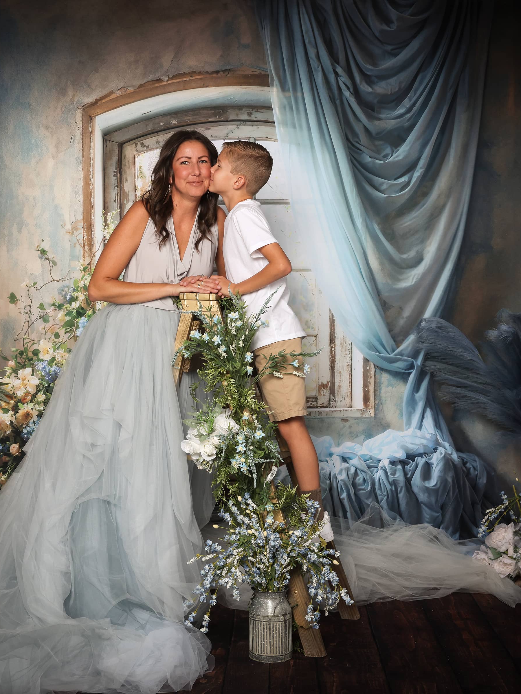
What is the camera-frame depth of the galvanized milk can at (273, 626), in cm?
236.3
